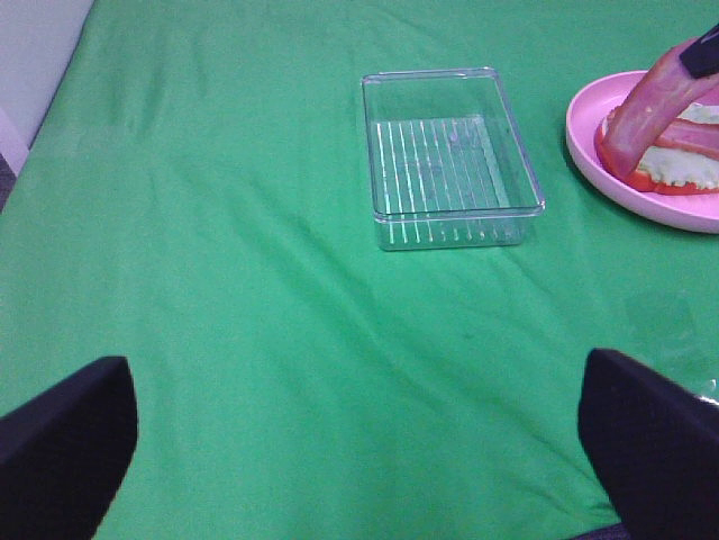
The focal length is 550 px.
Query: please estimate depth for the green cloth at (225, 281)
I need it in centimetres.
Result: 44.3 cm
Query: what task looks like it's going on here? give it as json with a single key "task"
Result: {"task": "handling food-like items on a pink plate"}
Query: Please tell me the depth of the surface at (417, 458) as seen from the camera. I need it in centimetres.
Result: 35.4 cm
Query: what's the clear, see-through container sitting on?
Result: the green cloth
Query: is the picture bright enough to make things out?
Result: yes, it's well lit and things are easy to make out.
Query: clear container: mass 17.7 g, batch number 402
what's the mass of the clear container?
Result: 17.7 g
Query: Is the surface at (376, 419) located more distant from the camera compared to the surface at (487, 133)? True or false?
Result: False
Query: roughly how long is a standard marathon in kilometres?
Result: about 42.2 km
